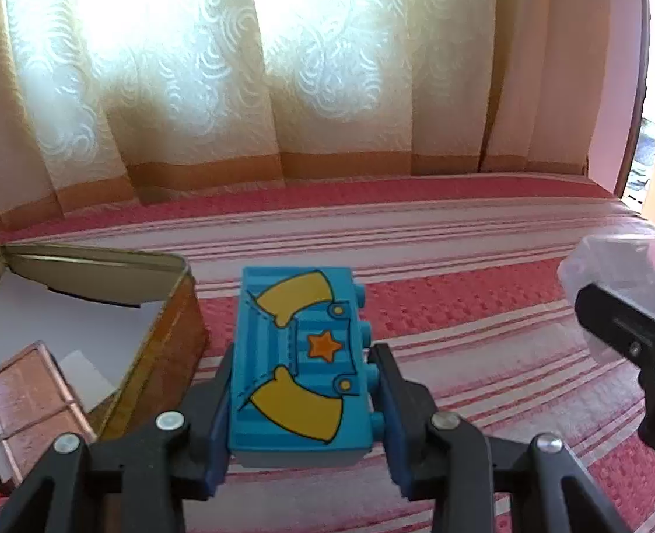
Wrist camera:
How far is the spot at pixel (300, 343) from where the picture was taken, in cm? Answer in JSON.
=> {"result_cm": 10.2}
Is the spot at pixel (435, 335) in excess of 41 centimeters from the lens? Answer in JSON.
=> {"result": false}
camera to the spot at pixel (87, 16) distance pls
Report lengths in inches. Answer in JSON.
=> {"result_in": 8.9}
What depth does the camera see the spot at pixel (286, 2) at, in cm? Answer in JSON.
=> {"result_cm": 26.9}
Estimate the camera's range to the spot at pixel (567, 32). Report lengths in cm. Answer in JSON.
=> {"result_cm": 31.5}
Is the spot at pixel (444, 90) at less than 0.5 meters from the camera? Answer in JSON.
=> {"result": true}
